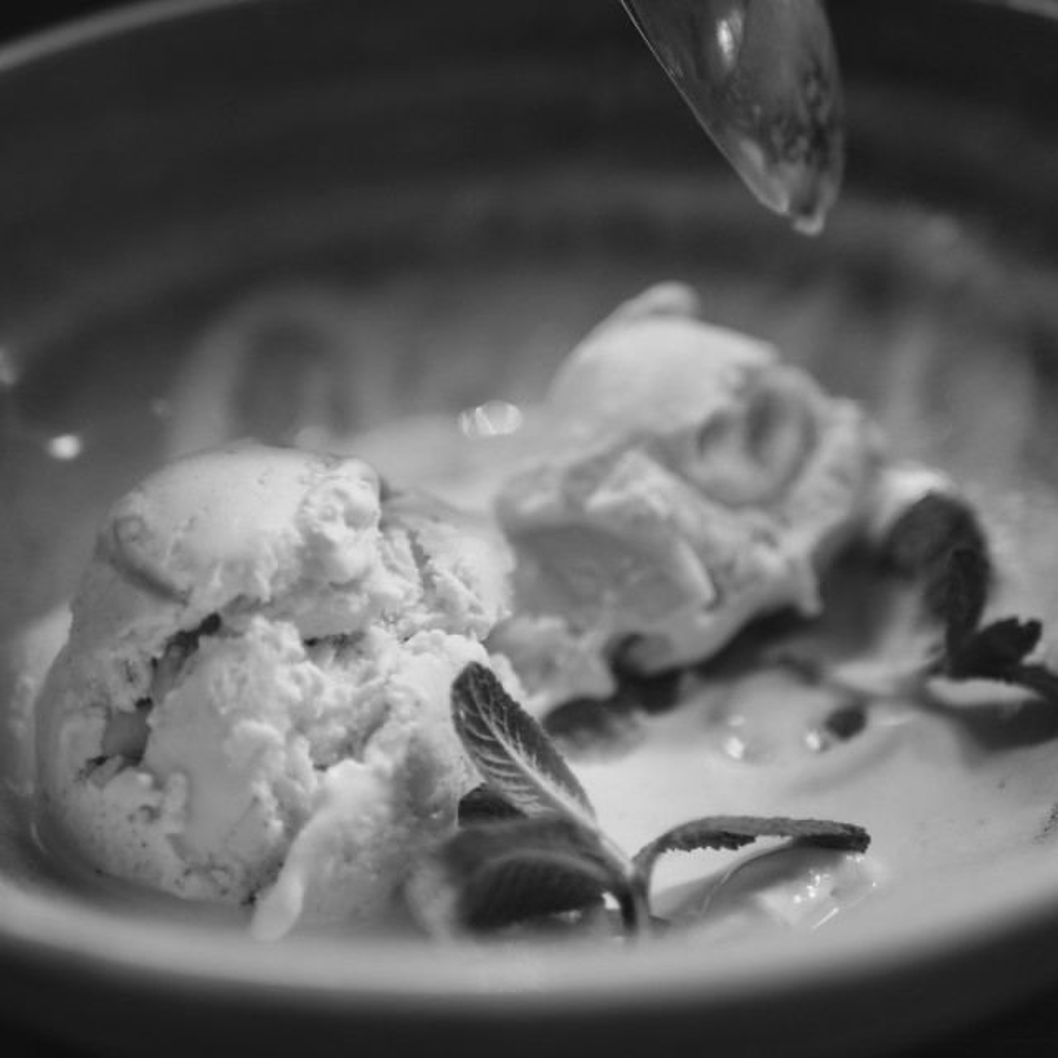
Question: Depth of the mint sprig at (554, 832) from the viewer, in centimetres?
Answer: 23.5

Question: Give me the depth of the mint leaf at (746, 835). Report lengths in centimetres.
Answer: 24.8

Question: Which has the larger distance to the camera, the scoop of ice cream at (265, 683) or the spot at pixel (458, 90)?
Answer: spot at pixel (458, 90)

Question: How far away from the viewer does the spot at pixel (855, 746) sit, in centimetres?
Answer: 27.9

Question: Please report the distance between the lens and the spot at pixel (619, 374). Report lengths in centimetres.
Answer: 30.8

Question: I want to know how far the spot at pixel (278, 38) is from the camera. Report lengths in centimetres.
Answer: 35.8

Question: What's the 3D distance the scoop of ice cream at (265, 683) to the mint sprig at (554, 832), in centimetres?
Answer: 3.7

